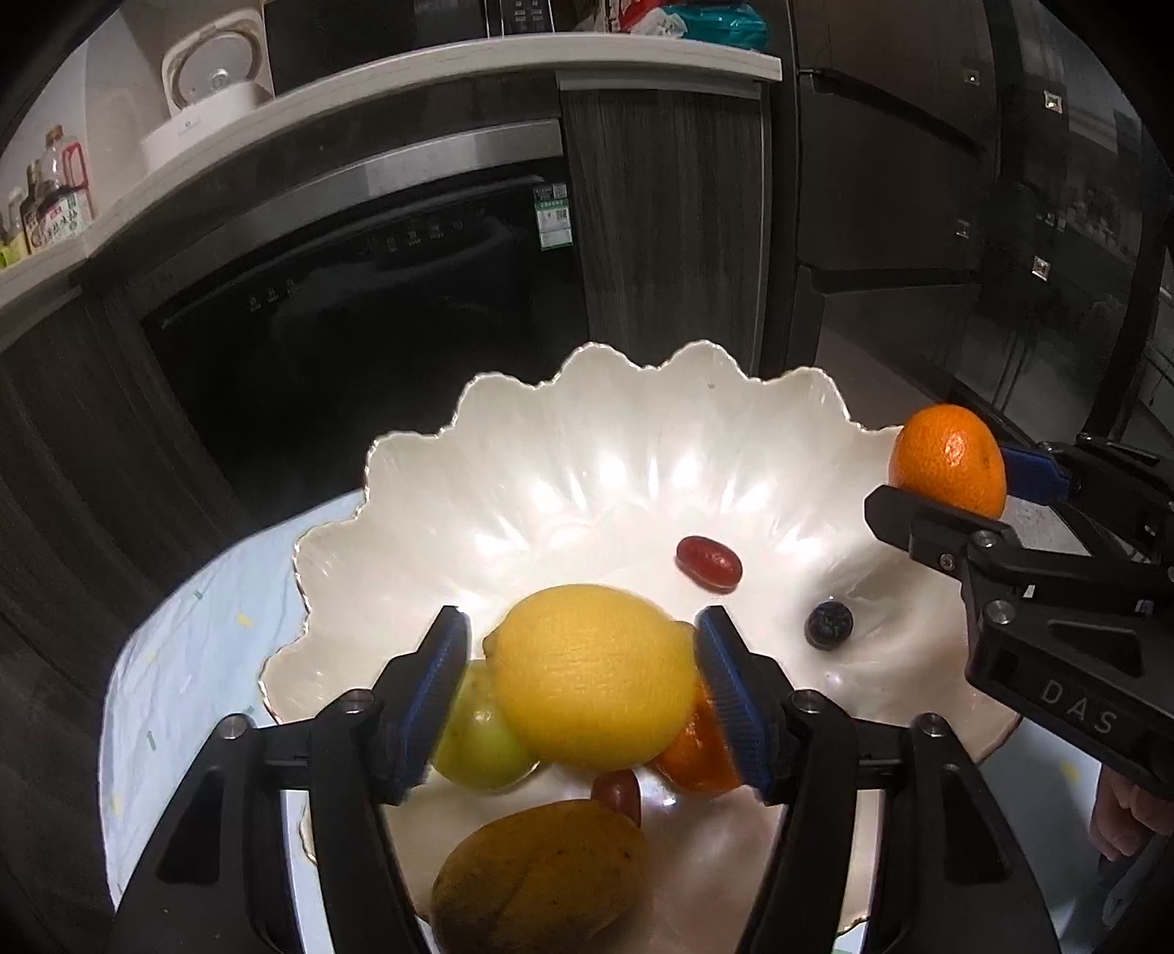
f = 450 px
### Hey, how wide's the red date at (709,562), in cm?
2.2 centimetres

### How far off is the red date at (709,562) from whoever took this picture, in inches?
7.6 inches

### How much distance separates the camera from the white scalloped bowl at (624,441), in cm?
24.5 centimetres

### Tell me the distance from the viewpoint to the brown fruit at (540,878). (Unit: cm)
7.9 centimetres

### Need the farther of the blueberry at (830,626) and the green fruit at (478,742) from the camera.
the blueberry

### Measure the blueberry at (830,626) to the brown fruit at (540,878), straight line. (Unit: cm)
14.9 centimetres

